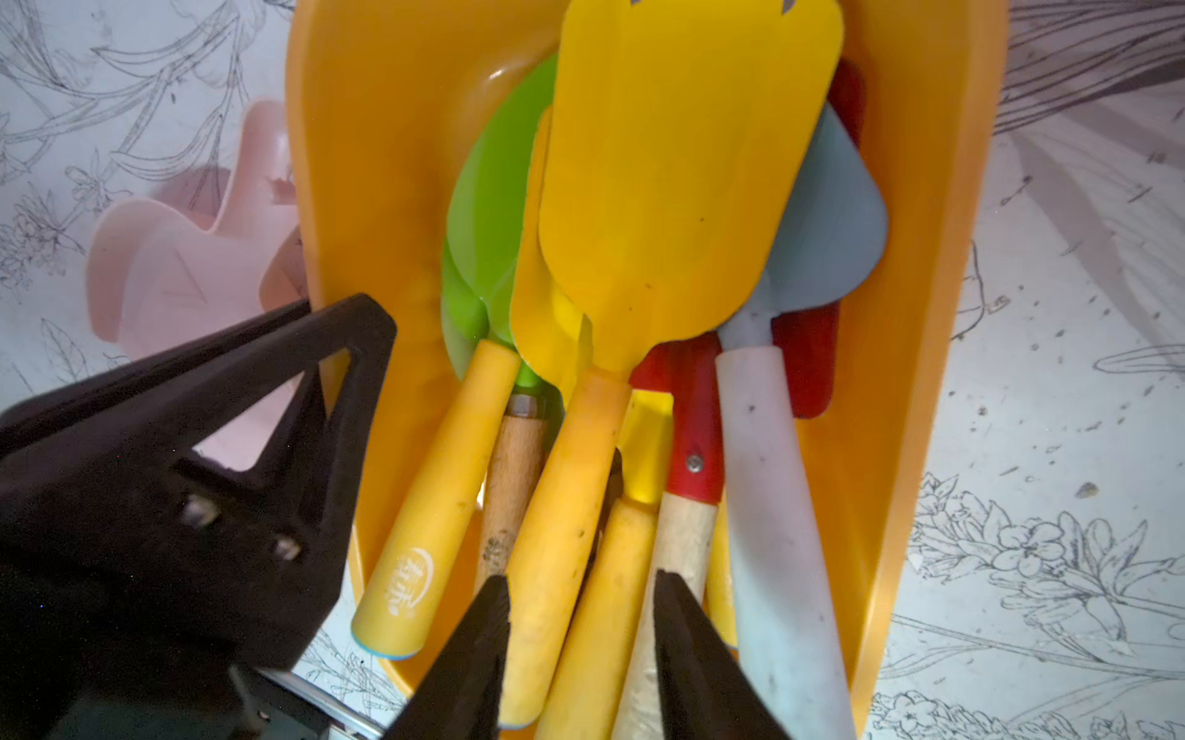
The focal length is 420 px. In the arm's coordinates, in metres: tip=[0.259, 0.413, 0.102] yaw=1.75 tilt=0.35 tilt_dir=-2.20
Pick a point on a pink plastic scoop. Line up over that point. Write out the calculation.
Pink plastic scoop: at (181, 268)
Spot straight below the gripper: (616, 506)
Gap right in the picture ≈ -0.241 m
Gap up in the picture ≈ 0.067 m
Picture right, in the arm's axes = (cos(yaw), sin(yaw)) = (cos(1.75), sin(1.75)) = (-0.178, 0.984)
Picture up, in the arm's axes = (-sin(yaw), cos(yaw)) = (-0.984, -0.178)
Move = gap right · picture right + gap up · picture up = -0.241 · (-0.178, 0.984) + 0.067 · (-0.984, -0.178) = (-0.023, -0.249) m
Target = tip + move = (0.259, 0.413) + (-0.023, -0.249) = (0.236, 0.164) m
Length of the move = √((-0.023)² + (-0.249)²) = 0.250 m
Lined up before the move (within 0.02 m)? 0.250 ≥ 0.02, so no
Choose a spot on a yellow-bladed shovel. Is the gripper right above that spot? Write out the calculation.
Yellow-bladed shovel: at (681, 180)
Spot straight below the gripper: (616, 506)
Gap right in the picture ≈ 0.015 m
Gap up in the picture ≈ 0.090 m
Picture right, in the arm's axes = (cos(yaw), sin(yaw)) = (cos(1.75), sin(1.75)) = (-0.178, 0.984)
Picture up, in the arm's axes = (-sin(yaw), cos(yaw)) = (-0.984, -0.178)
Move = gap right · picture right + gap up · picture up = 0.015 · (-0.178, 0.984) + 0.090 · (-0.984, -0.178) = (-0.091, -0.001) m
Target = tip + move = (0.259, 0.413) + (-0.091, -0.001) = (0.168, 0.412) m
Length of the move = √((-0.091)² + (-0.001)²) = 0.091 m
Lined up (within 0.02 m)? 0.091 ≥ 0.02, so no
